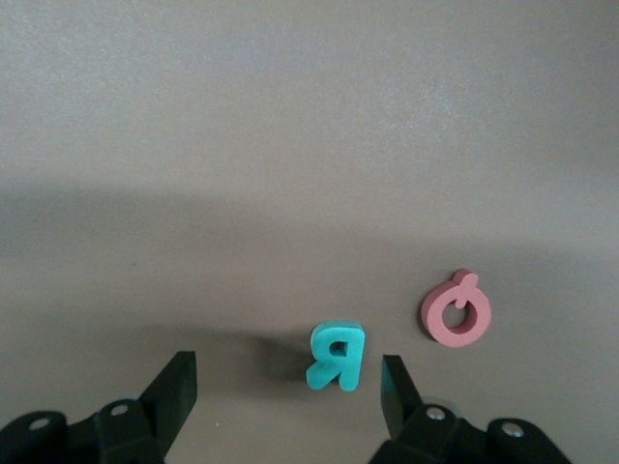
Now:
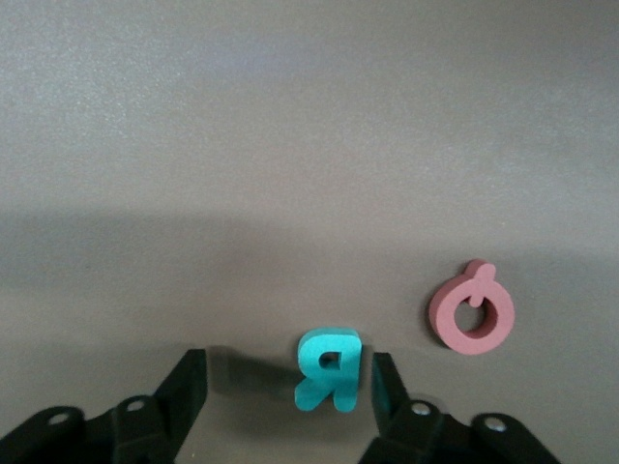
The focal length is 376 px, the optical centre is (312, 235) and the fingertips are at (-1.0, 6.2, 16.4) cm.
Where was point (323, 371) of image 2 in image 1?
[332, 357]
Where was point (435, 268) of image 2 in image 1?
[427, 273]
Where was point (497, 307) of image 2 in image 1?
[477, 309]
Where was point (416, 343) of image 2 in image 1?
[409, 336]
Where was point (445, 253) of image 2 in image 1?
[437, 263]
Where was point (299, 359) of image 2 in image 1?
[312, 346]
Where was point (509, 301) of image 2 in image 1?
[487, 304]
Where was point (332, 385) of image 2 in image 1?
[339, 369]
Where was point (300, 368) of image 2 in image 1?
[312, 354]
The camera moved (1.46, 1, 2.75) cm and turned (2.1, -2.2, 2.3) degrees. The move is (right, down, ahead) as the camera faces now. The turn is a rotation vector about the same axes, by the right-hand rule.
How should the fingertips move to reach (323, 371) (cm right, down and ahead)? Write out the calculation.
Match in image 1: (332, 357)
Lens distortion: small
Corrected for the turn = (332, 357) rotated by (-2.1, 2.2, -2.3) degrees = (352, 372)
Shift in x = 352 − 323 = 29 px
Pixels from centre = 352 − 312 = 40 px
Depth = (focal length × move right − pixels from centre × move ahead) ÷ shift = (376 × 1.46 − 40 × 2.75) ÷ 29 = (548.96 − 110) ÷ 29 = 438.96 ÷ 29 = 15.1 cm
Right of the camera = (x − centre x) × depth ÷ focal length = (323 − 312) × 15.1 ÷ 376 = 0.4 cm
Down from the camera = (y − centre y) × depth ÷ focal length = (371 − 235) × 15.1 ÷ 376 = 5.5 cm
Offset = (right, down, depth) − fingertips = (0.4, 5.5, 15.1) − (-1.0, 6.2, 16.4) = (1.4, -0.7, -1.3) cm
Would closing now pinch that exact spot? yes
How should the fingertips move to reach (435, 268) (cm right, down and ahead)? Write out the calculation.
Match in image 1: (427, 273)
Lens distortion: small
Corrected for the turn = (427, 273) rotated by (-2.1, 2.2, -2.3) degrees = (445, 283)
Shift in y = 283 − 268 = 15 px
Pixels from centre = 283 − 235 = 48 px
Depth = (focal length × move down − pixels from centre × move ahead) ÷ shift = (376 × 1 − 48 × 2.75) ÷ 15 = (376 − 132) ÷ 15 = 244 ÷ 15 = 16.3 cm
Right of the camera = (x − centre x) × depth ÷ focal length = (435 − 312) × 16.3 ÷ 376 = 5.3 cm
Down from the camera = (y − centre y) × depth ÷ focal length = (268 − 235) × 16.3 ÷ 376 = 1.4 cm
Offset = (right, down, depth) − fingertips = (5.3, 1.4, 16.3) − (-1.0, 6.2, 16.4) = (6.3, -4.8, -0.1) cm
Would closing now pinch that exact spot? no
